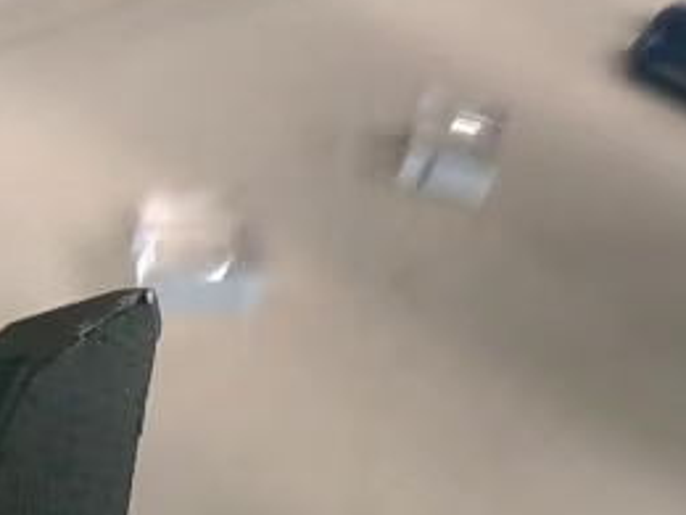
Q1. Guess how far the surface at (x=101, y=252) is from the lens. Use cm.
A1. The surface at (x=101, y=252) sits about 26.5 cm away.

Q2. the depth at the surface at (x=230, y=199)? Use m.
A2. Its depth is about 0.288 m.

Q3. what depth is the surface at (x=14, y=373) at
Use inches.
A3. Around 3.0 in.

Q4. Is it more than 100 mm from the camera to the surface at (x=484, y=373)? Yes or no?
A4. yes

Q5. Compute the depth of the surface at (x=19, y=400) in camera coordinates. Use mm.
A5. Roughly 73 mm from the viewpoint.

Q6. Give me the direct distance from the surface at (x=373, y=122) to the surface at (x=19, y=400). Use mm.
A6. It comes to 261 mm.

